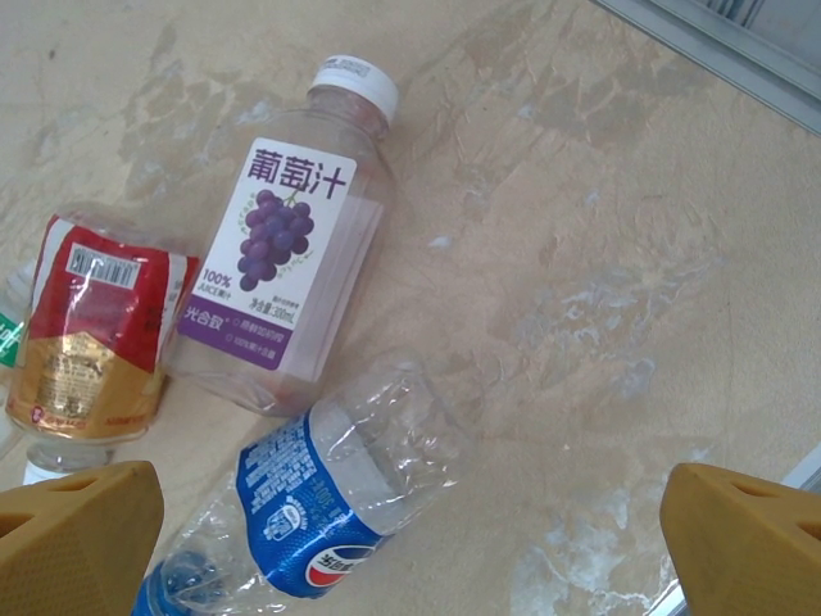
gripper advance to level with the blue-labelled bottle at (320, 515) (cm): 5.5
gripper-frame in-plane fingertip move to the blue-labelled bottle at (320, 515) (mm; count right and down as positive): -32, 72
